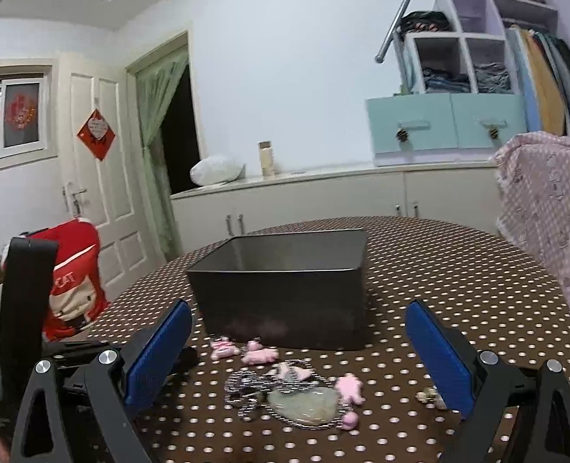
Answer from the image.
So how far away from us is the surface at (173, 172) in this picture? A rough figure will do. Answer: approximately 2.4 m
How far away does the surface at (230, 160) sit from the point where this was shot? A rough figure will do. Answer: approximately 1.5 m
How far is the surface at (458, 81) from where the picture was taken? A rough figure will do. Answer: approximately 0.8 m
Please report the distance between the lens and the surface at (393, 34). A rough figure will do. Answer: approximately 0.9 m
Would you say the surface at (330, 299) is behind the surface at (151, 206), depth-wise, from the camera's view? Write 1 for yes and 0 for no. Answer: 0
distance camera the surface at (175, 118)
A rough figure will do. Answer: approximately 2.1 m
